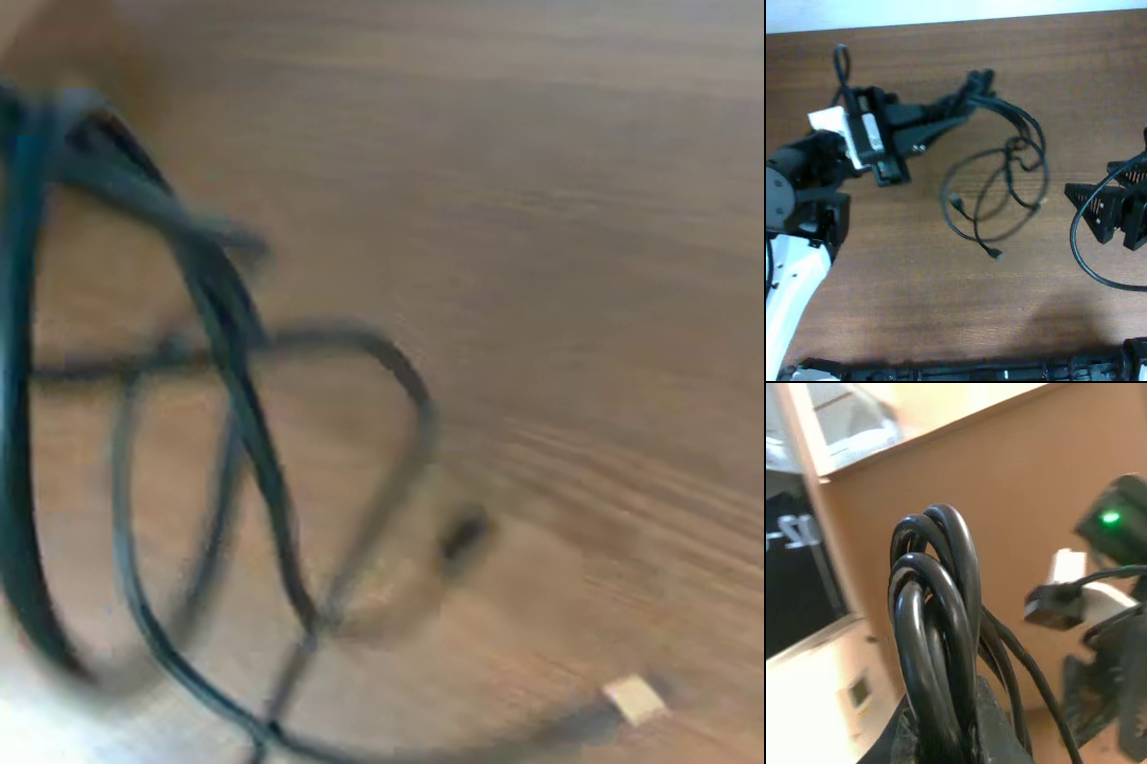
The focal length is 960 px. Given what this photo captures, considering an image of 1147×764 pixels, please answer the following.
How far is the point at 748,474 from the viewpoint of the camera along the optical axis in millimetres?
443

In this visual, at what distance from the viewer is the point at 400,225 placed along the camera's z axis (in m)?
0.621

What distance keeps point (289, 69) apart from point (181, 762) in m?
0.526

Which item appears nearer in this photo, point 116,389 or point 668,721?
point 668,721

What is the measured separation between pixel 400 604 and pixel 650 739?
5.37 inches

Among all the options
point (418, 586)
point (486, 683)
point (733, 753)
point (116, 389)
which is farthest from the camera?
point (116, 389)

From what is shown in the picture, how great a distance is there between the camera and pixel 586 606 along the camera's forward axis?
0.446 m

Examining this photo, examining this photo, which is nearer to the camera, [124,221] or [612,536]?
[612,536]

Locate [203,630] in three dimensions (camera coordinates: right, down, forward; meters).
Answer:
(-0.098, 0.136, 0.533)

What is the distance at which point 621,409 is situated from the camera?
48.8cm

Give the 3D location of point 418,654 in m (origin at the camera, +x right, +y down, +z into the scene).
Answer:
(0.018, 0.131, 0.471)

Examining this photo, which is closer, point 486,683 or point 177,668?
point 486,683

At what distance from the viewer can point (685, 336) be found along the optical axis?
1.616ft

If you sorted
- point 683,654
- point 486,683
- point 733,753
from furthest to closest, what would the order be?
point 486,683
point 683,654
point 733,753

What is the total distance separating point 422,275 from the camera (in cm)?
59.3

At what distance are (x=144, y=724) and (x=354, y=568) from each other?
0.459 ft

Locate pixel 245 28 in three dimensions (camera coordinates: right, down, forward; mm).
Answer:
(-121, -314, 829)

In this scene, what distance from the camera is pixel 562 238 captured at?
0.558 meters

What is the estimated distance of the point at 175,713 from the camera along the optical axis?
1.688 feet

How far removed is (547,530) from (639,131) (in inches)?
10.18

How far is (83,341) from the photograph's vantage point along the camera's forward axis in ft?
2.307

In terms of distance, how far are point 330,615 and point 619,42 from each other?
16.07 inches

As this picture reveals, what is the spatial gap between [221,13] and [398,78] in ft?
0.836
